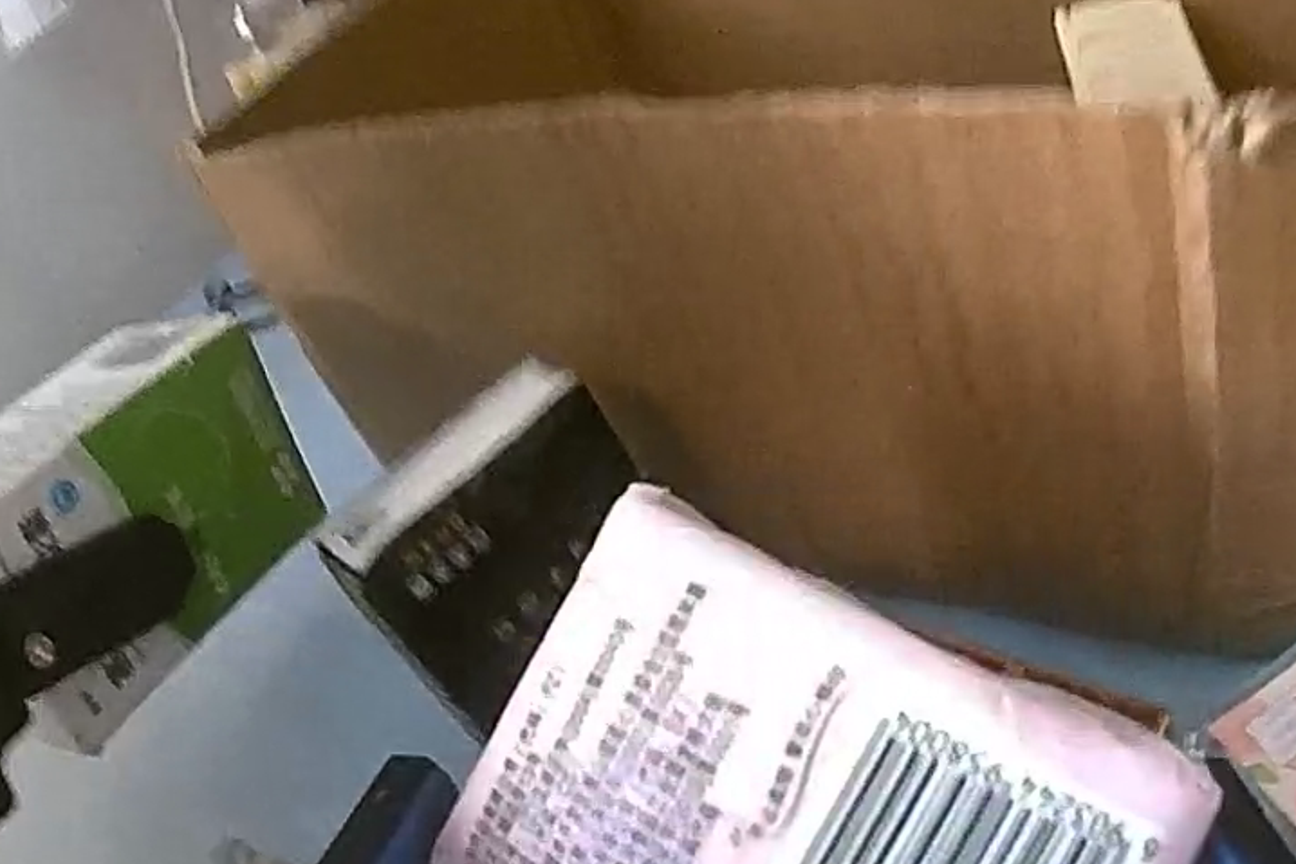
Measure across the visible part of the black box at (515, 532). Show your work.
Real size ≈ 4.9 cm
Endpoints: (391, 643), (620, 441)
Apparent size = sqrt((620 - 391)^2 + (643 - 441)^2) = 305 px
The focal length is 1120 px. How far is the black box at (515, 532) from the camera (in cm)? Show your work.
Distance from the camera = focal length * real size / apparent size = 1120 * 4.9 / 305 = 18.0 cm
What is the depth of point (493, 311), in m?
0.183
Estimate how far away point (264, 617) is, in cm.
25.2
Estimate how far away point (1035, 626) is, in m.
0.187
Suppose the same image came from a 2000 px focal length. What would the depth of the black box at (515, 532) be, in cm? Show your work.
Distance from the camera = focal length * real size / apparent size = 2000 * 4.9 / 305 = 32.1 cm
